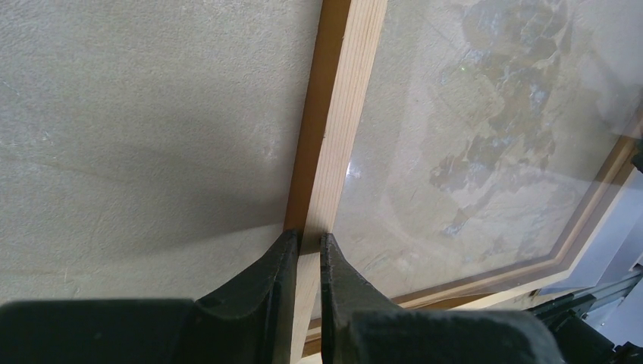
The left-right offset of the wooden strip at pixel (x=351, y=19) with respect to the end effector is 1.7 centimeters to the right.
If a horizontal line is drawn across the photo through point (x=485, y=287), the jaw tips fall above it.
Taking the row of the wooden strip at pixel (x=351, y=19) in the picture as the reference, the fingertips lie below it.
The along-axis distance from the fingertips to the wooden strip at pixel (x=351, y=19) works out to 3.8 centimeters.
